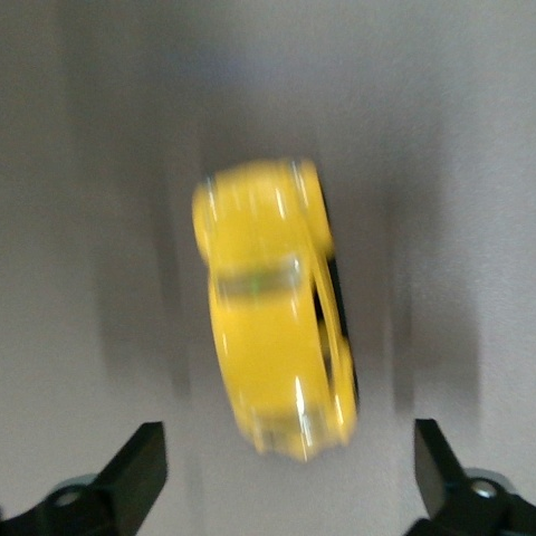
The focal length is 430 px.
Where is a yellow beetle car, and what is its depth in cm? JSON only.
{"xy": [264, 235], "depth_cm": 13.5}
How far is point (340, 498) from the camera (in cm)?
17.9
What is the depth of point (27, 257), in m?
0.176
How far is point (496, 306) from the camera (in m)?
0.162
